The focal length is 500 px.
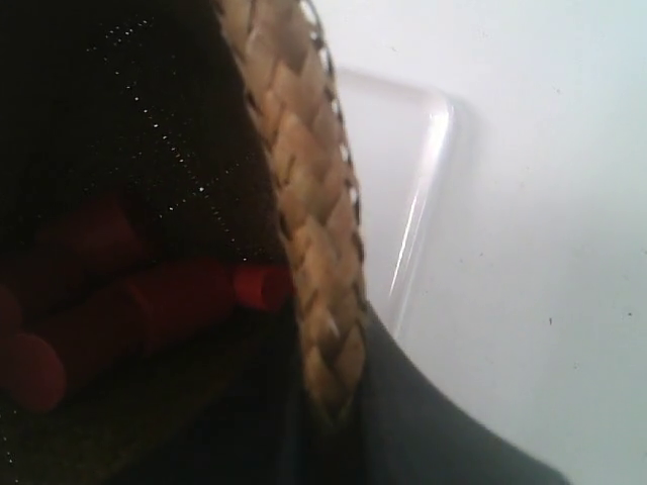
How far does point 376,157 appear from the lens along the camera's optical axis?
1.350 feet

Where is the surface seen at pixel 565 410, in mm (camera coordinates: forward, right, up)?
(364, 176, -138)

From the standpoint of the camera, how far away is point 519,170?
39.5cm

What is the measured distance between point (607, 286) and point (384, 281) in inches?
6.53

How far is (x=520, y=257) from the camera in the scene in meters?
0.385

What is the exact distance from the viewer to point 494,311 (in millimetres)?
380

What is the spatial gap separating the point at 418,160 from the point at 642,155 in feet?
0.566

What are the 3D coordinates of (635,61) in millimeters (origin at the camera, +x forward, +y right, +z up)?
(403, 251, 128)

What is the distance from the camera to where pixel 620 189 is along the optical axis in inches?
15.36

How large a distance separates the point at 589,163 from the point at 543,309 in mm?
121

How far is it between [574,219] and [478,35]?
0.563ft

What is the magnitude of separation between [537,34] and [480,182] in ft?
0.436

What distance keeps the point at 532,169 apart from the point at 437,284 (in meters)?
0.117

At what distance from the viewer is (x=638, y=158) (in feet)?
1.291

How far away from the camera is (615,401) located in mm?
364

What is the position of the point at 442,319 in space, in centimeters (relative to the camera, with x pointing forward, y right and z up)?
(38.4, 9.2, -7.6)

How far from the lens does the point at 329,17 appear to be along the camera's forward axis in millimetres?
432

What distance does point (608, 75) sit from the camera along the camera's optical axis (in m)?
0.402
